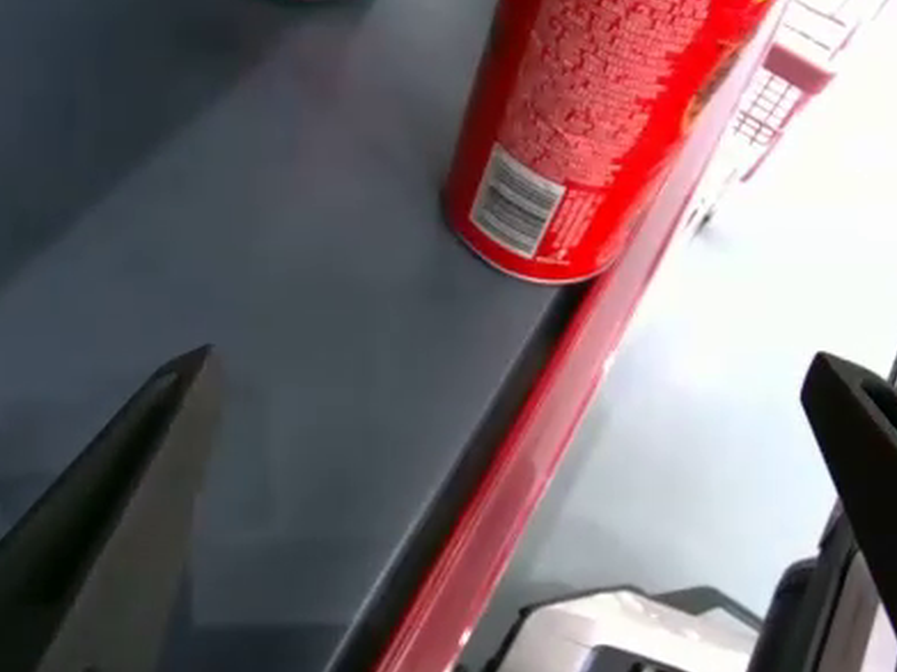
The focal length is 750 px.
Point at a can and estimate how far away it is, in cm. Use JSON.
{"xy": [609, 53], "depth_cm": 18.3}
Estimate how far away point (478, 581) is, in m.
0.22
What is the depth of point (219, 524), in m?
0.20
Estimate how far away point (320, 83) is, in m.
0.27
